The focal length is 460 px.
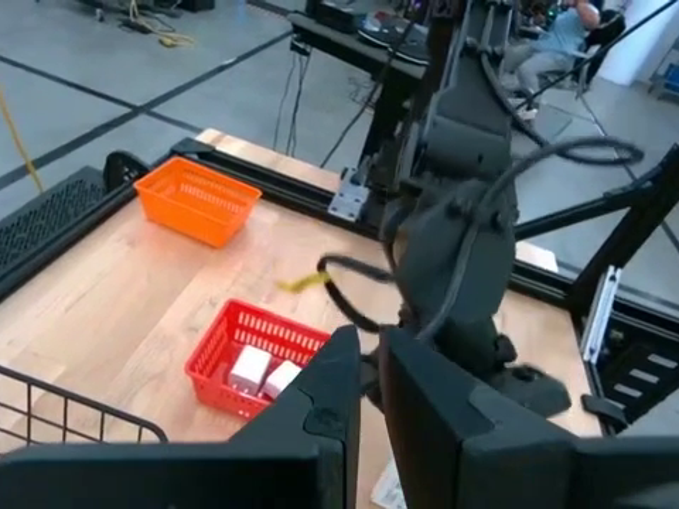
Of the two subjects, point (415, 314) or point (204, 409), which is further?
point (204, 409)

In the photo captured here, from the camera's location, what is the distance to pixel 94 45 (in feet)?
10.720

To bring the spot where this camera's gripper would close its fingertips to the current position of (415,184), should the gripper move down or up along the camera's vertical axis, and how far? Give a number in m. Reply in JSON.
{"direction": "up", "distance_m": 0.066}

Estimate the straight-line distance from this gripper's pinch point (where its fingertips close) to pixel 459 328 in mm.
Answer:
164

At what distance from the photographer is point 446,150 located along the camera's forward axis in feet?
1.029

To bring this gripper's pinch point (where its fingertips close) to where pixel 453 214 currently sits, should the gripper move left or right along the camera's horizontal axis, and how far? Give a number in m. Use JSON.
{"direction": "right", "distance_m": 0.055}

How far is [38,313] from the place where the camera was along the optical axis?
0.489m

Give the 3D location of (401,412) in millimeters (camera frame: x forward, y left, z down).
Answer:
(86, -11, 29)

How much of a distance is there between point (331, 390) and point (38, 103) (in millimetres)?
3061

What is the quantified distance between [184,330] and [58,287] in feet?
0.515

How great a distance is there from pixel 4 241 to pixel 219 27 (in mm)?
4137

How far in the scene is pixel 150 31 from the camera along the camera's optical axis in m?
3.802

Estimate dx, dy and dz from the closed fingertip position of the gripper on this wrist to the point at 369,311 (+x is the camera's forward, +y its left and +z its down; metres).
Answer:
(0.536, -0.036, 0.060)

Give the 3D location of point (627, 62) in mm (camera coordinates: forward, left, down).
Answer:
(4883, -3011, -2006)

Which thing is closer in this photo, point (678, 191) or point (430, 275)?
point (430, 275)

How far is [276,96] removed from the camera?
342.8 centimetres

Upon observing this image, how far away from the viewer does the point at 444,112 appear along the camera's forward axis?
0.328 meters

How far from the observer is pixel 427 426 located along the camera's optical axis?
7.1 cm

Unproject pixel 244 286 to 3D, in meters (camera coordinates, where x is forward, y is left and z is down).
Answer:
(0.613, 0.129, 0.043)

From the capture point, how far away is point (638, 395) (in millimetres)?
828

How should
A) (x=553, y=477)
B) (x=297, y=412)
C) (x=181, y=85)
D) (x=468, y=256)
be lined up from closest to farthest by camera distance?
1. (x=553, y=477)
2. (x=297, y=412)
3. (x=468, y=256)
4. (x=181, y=85)

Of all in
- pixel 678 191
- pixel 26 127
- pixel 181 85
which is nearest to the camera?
pixel 678 191

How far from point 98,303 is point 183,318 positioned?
99 mm

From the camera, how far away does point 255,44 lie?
169.25 inches

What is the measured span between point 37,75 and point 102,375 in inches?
119.53

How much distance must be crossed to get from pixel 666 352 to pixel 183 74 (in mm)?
3397

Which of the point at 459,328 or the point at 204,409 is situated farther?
the point at 204,409
